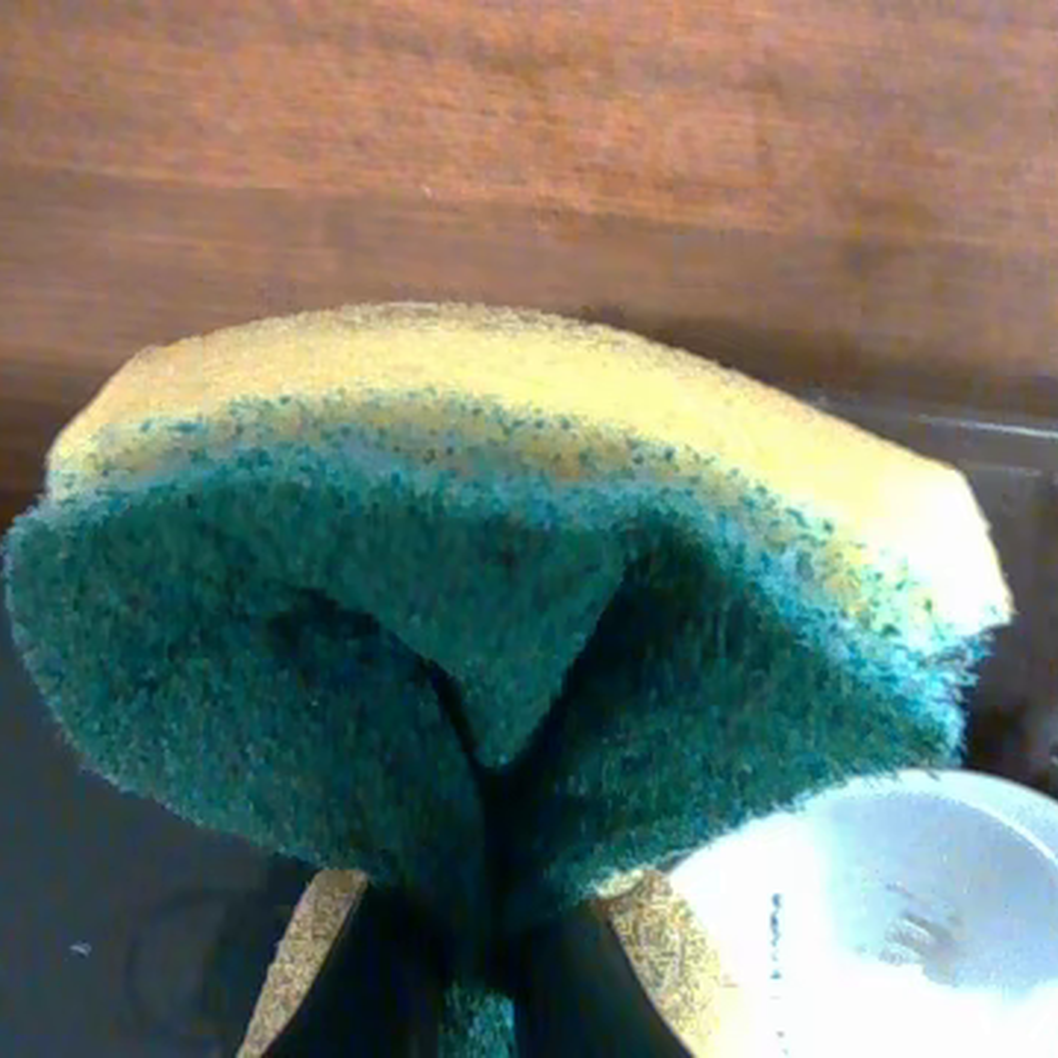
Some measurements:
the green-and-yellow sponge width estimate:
6 centimeters
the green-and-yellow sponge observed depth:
7 centimeters
